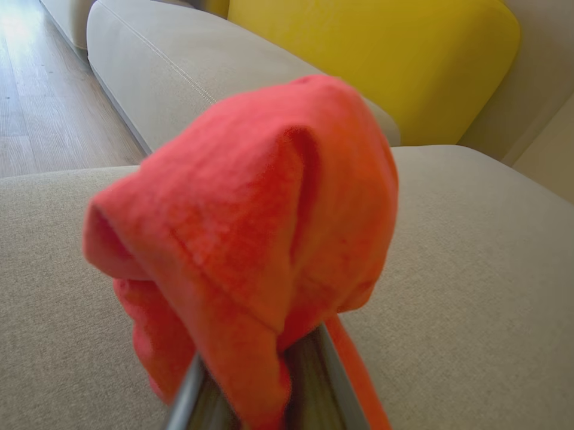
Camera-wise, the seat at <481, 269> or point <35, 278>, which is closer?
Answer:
point <35, 278>
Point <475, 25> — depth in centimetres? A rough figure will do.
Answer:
65 centimetres
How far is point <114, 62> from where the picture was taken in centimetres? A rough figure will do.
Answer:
84 centimetres
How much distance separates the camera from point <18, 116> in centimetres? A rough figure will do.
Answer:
88 centimetres
